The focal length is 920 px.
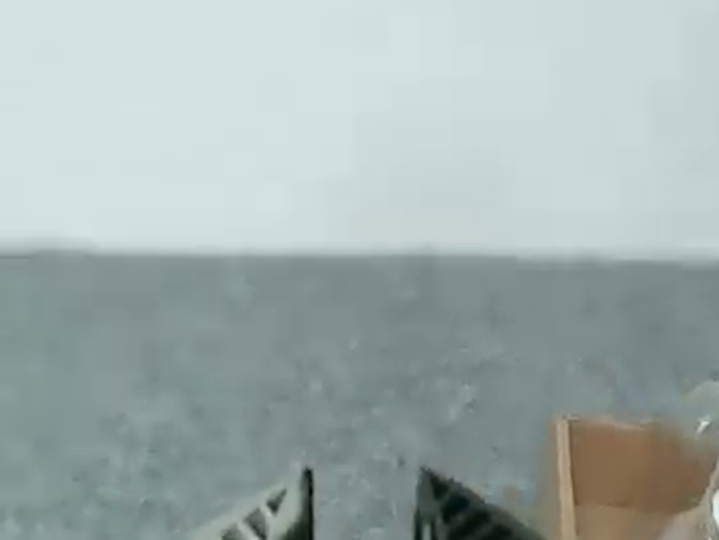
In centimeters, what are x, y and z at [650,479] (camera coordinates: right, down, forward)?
(12.8, 9.2, 39.1)

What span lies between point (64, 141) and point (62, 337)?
0.330 ft

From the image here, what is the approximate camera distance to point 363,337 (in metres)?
0.490

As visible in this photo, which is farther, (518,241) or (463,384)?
(518,241)

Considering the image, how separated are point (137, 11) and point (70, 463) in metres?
0.212

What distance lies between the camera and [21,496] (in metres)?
0.397

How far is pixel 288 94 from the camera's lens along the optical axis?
48.3 centimetres

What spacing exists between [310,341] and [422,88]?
0.144 m

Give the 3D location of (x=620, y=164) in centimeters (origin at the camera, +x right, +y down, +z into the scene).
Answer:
(14.9, -6.1, 52.5)

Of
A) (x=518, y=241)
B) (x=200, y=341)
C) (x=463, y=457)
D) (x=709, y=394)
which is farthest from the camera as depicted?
(x=518, y=241)

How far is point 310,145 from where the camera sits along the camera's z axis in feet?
1.648

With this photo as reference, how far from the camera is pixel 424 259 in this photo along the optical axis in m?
0.548

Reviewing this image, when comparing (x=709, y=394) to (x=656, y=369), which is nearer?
(x=709, y=394)

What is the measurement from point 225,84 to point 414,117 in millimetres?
99

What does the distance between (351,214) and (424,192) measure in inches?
1.73

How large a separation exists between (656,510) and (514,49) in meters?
0.240

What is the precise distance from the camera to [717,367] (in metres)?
0.492

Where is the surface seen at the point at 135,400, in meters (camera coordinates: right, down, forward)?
(-0.107, 0.063, 0.444)

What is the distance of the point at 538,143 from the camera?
1.682 feet

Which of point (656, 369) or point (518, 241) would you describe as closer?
point (656, 369)

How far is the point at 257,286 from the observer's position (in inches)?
20.35

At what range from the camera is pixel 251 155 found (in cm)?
50.4

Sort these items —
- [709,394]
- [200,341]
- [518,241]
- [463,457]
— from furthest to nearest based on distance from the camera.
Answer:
[518,241], [200,341], [463,457], [709,394]
